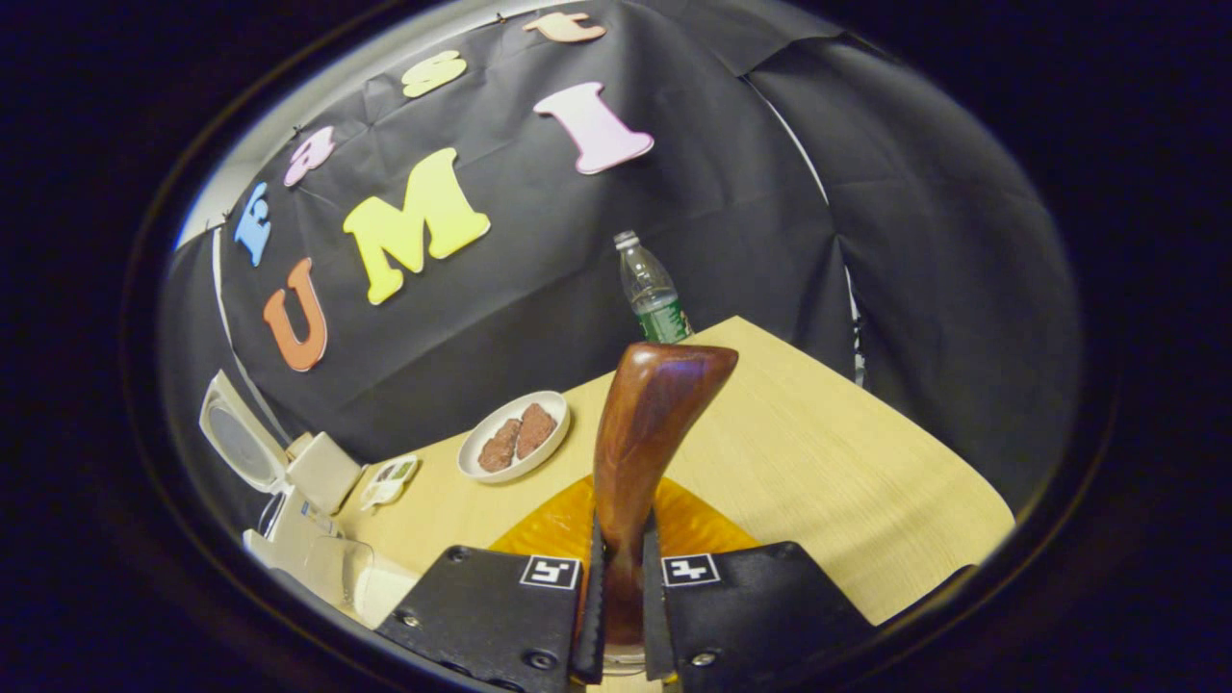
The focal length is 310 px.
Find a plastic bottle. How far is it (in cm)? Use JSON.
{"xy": [652, 295], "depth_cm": 37.1}
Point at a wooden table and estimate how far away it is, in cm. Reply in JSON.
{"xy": [828, 482], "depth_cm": 17.2}
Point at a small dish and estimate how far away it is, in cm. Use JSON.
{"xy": [385, 479], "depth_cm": 45.5}
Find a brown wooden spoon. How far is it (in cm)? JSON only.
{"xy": [646, 434], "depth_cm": 7.6}
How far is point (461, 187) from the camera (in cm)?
51.8
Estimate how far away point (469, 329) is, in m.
0.597
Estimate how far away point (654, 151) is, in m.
0.505
